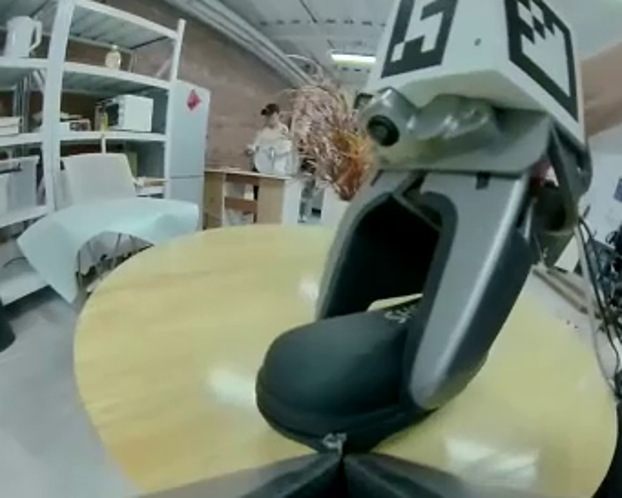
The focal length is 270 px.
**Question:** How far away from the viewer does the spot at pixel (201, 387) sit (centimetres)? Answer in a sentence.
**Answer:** The range from the camera to the spot at pixel (201, 387) is 14.4 centimetres.

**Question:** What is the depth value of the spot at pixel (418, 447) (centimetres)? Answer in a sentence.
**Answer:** Seen from the camera, the spot at pixel (418, 447) lies at a depth of 10.9 centimetres.

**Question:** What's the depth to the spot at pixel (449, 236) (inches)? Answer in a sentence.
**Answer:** Relative to the camera, the spot at pixel (449, 236) sits at a depth of 4.5 inches.

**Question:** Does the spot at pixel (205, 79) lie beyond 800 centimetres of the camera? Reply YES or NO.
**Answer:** NO

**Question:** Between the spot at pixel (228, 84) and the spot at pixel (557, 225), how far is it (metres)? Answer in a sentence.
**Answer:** The direct distance between the spot at pixel (557, 225) and the spot at pixel (228, 84) works out to 4.281 metres.

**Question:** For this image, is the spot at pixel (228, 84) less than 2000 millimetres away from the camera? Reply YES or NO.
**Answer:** NO

